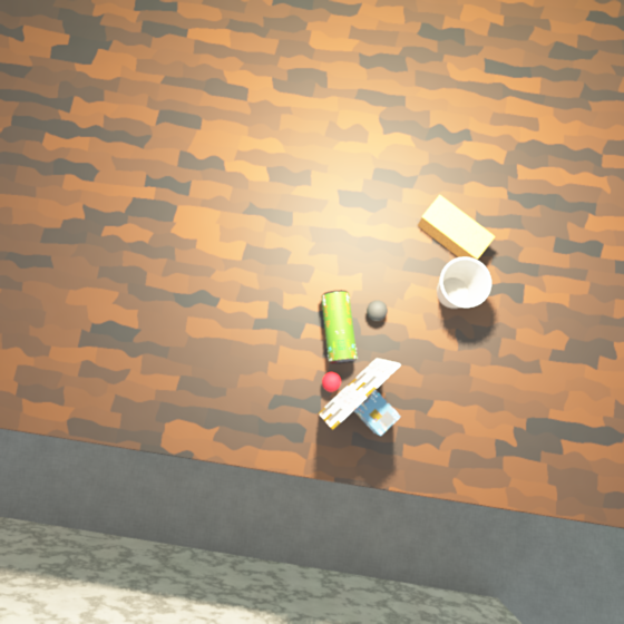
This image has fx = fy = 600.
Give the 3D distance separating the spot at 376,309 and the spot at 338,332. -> About 8.6 cm
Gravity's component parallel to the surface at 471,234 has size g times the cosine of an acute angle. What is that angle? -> About 90°
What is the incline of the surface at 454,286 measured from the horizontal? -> About 0°
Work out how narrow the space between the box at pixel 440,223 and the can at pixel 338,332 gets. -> About 19.8 cm
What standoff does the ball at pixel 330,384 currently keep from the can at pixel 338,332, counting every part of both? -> About 1.6 cm
